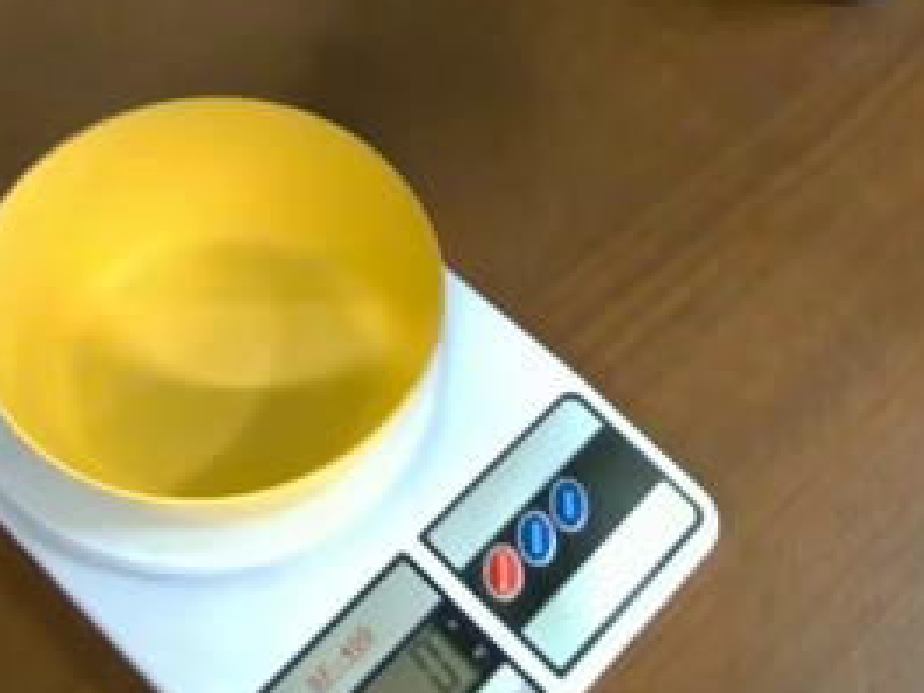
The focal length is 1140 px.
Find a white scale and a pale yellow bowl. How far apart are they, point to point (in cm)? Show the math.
White scale: at (369, 663), depth ~ 30.9 cm
Pale yellow bowl: at (208, 274), depth ~ 33.6 cm
Offset in the image plane ~ 11.9 cm
Depth offset = 33.6 - 30.9 = 2.7 cm
Total distance = sqrt(offset in the image plane**2 + depth offset**2) = sqrt(11.9**2 + 2.7**2) = 12.2 cm
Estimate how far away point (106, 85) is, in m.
0.424
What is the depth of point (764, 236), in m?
0.401
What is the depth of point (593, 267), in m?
0.393
